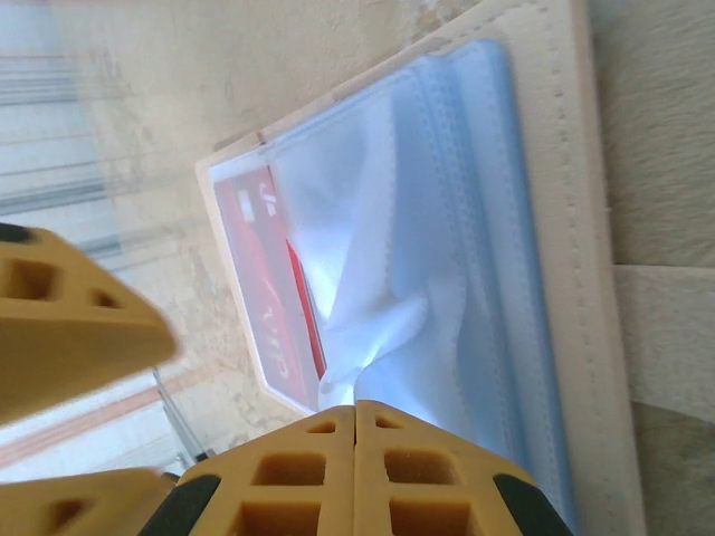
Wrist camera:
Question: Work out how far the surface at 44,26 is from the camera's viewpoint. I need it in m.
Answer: Around 0.486 meters.

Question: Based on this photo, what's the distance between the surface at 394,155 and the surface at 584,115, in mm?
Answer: Around 35 millimeters, point to point.

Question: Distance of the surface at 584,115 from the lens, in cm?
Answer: The camera is 6.2 centimeters from the surface at 584,115.

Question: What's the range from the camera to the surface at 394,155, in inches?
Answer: Around 3.4 inches.

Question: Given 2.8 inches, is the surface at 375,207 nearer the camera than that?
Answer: No

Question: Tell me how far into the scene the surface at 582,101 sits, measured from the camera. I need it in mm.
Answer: I'd estimate 62 millimeters.

